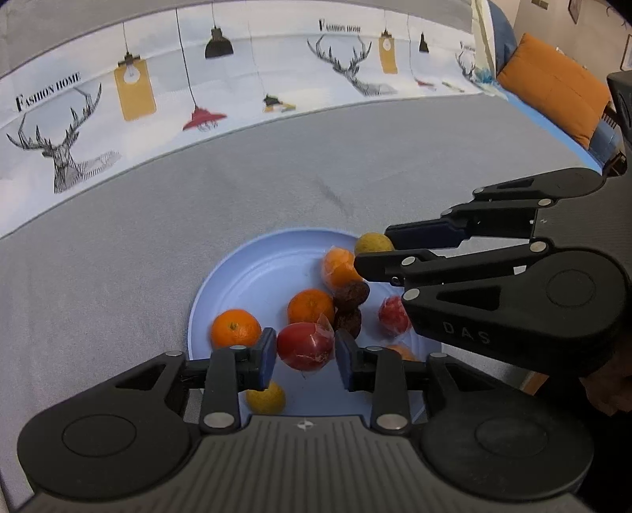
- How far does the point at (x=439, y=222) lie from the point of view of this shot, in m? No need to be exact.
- 0.16 m
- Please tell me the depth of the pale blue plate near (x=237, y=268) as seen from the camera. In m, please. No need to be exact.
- 0.25 m
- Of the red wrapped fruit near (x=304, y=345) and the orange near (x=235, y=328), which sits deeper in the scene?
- the orange
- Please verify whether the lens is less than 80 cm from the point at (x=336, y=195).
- yes
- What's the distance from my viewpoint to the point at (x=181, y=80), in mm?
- 419 mm
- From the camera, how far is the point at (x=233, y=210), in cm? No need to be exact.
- 32 cm
